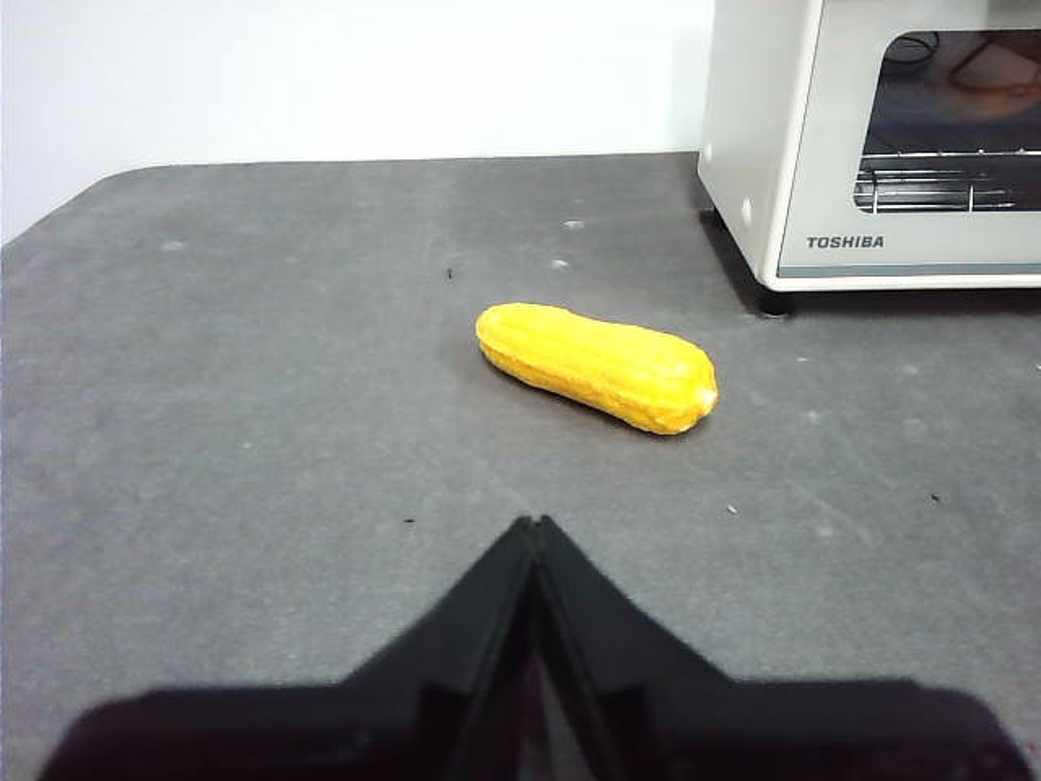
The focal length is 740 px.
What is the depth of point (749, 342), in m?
0.419
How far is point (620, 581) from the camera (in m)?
0.275
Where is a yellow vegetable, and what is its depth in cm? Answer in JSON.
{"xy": [635, 373], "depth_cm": 33.0}
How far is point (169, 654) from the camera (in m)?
0.253
